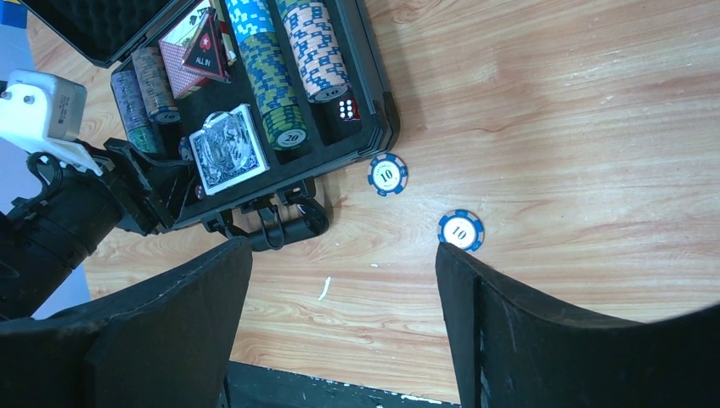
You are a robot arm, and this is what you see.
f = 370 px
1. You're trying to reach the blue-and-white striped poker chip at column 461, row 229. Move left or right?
Right
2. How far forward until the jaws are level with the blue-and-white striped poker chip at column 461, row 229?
10.2 cm
